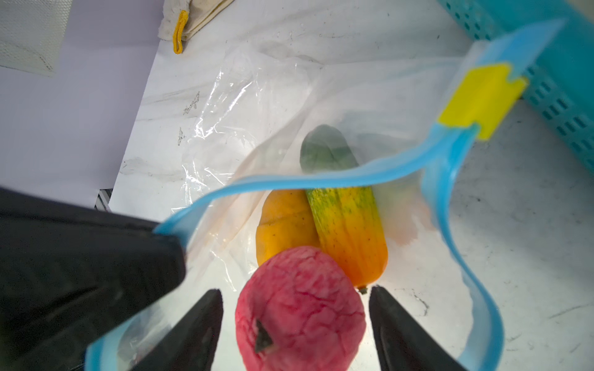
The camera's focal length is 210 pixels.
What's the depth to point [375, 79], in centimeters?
roughly 19.2 centimeters
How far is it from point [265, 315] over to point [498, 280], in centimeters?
roughly 15.8 centimeters
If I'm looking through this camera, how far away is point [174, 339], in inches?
roughly 2.6 inches
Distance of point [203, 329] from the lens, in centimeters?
roughly 7.6 centimeters
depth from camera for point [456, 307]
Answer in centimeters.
roughly 15.2 centimeters
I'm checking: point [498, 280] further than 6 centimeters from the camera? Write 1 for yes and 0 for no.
1
